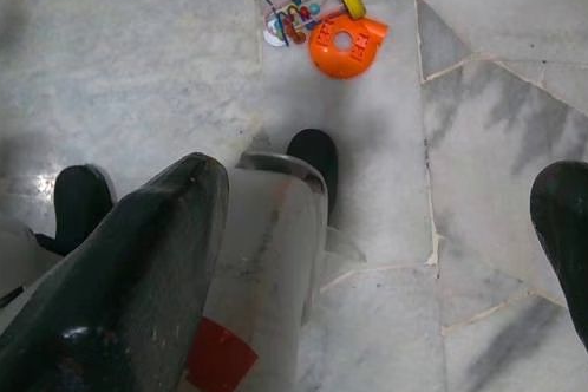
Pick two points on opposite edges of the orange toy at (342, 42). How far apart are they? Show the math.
True size ≈ 8.5 cm
Edges: (314, 29), (373, 58)
Size in the image = √((373 - 314)² + (58 - 29)²) = 66 px
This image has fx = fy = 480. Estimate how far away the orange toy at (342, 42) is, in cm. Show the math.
Depth = focal length × true size / size in the image = 480 × 8.5 / 66 = 61.8 cm
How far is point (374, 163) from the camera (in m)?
0.643
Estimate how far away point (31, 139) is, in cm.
64.0
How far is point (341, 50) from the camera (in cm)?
61.8
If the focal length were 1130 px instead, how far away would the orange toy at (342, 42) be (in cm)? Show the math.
Depth = focal length × true size / size in the image = 1130 × 8.5 / 66 = 145.5 cm
